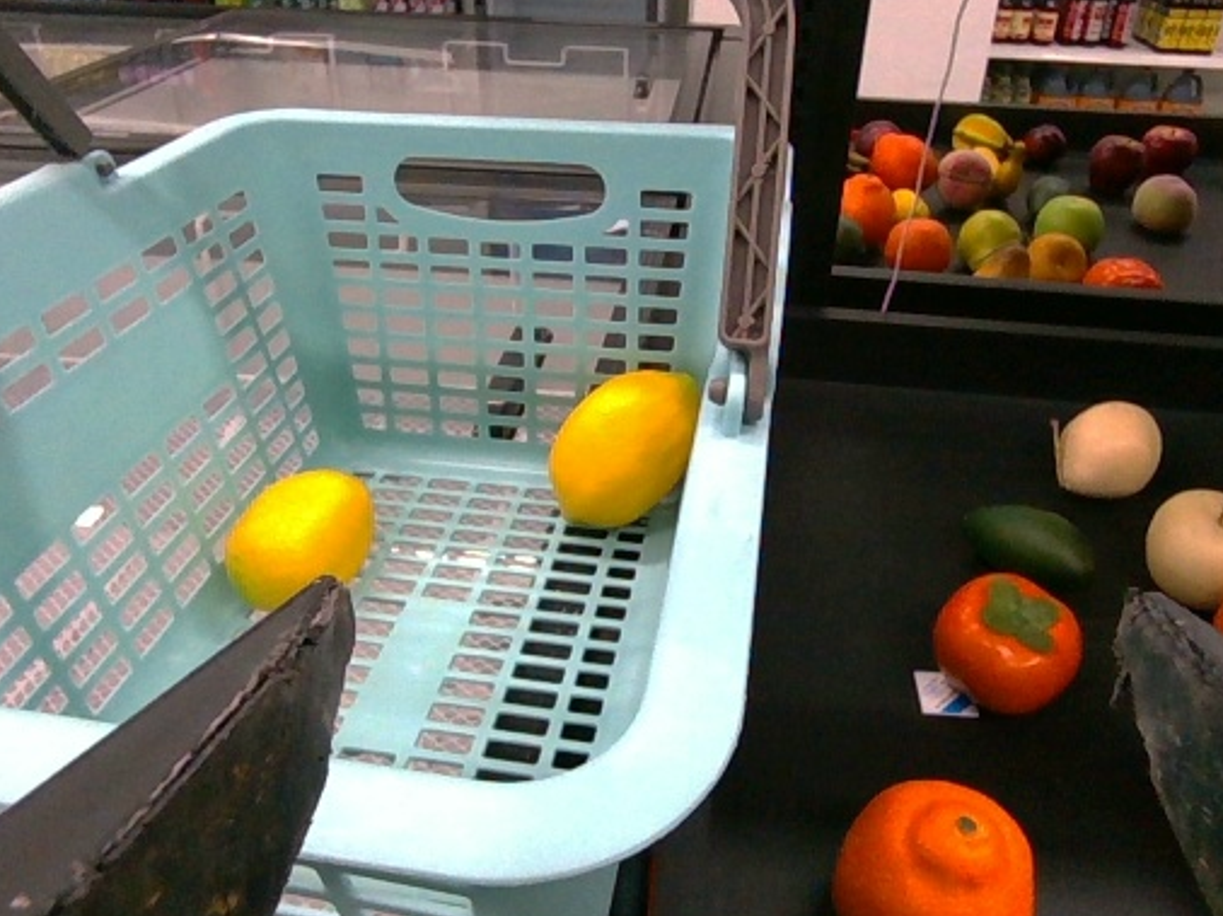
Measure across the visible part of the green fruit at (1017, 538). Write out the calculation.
Real size ≈ 9.2 cm
Endpoints: (962, 521), (1094, 563)
Size in pixels = √((1094 − 962)² + (563 − 521)²) = 139 px
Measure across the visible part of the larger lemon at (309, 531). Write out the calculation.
Real size ≈ 6.7 cm
Endpoints: (226, 563), (373, 507)
Size in pixels = √((373 − 226)² + (563 − 507)²) = 157 px
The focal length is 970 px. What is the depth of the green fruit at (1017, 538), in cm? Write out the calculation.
Depth = focal length × real size / size in pixels = 970 × 9.2 / 139 = 64.2 cm
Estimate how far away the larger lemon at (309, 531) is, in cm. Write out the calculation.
Depth = focal length × real size / size in pixels = 970 × 6.7 / 157 = 41.4 cm
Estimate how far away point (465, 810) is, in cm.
14.6
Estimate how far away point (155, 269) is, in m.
0.405
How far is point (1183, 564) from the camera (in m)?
0.657
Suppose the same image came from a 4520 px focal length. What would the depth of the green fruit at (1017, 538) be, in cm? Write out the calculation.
Depth = focal length × real size / size in pixels = 4520 × 9.2 / 139 = 299.2 cm
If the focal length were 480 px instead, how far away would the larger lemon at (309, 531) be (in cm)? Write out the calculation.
Depth = focal length × real size / size in pixels = 480 × 6.7 / 157 = 20.5 cm
